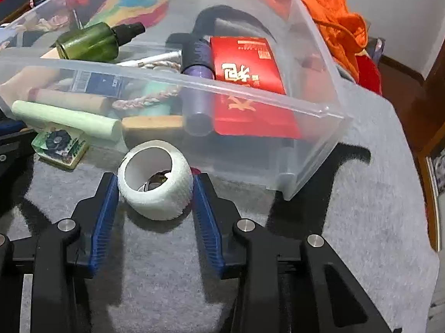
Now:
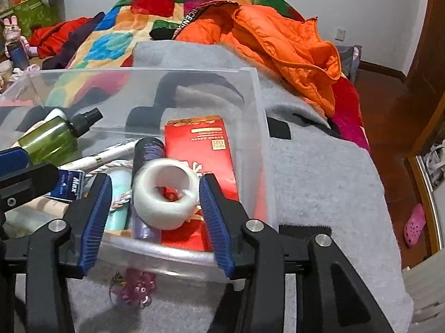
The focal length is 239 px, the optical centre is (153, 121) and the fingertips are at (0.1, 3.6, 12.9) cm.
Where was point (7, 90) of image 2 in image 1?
[41, 5]
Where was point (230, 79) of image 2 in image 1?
[273, 6]
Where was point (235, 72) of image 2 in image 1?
out of view
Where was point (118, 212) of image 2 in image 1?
[162, 104]
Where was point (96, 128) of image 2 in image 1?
[136, 45]
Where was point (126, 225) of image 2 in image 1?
[172, 113]
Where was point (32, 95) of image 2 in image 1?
[70, 12]
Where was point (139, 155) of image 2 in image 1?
[189, 50]
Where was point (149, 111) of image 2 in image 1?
[188, 36]
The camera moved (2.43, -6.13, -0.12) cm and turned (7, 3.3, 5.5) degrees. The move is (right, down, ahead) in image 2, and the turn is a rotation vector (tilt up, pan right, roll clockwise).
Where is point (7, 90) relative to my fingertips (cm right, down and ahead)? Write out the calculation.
In image 1: (41, 5)
Lens distortion: too large to triangulate
Depth ≈ 23.3 cm
Right of the camera ≈ -16.6 cm
Down from the camera ≈ -3.5 cm
Offset = (right, down, depth) - fingertips = (-16.6, -3.5, 23.3) - (0.1, 3.6, 12.9) = (-16.7, -7.1, 10.4) cm
Between the fingers? no
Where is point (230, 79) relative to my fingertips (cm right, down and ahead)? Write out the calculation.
In image 1: (273, 6)
Lens distortion: too large to triangulate
Depth ≈ 20.2 cm
Right of the camera ≈ 6.9 cm
Down from the camera ≈ -3.7 cm
Offset = (right, down, depth) - fingertips = (6.9, -3.7, 20.2) - (0.1, 3.6, 12.9) = (6.8, -7.3, 7.3) cm
Between the fingers? no
